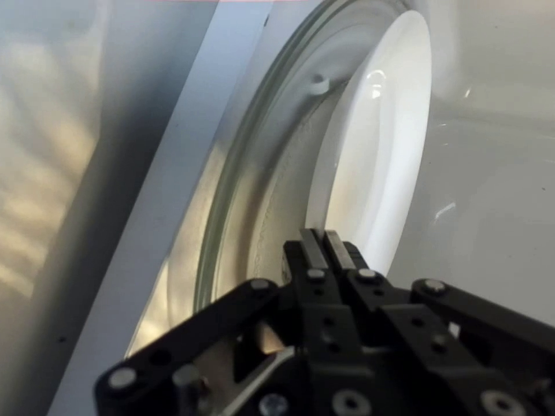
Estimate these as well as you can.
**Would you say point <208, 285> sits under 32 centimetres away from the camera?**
yes

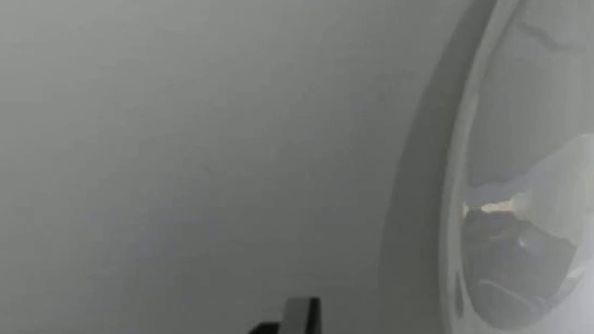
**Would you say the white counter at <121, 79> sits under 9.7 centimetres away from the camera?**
no

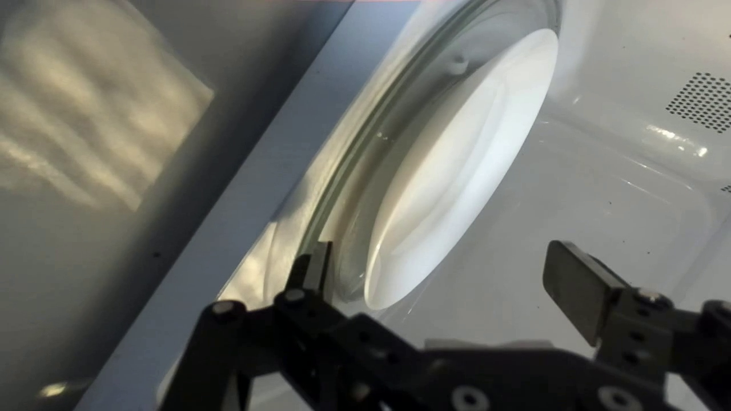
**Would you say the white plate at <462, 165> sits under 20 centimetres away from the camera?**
no

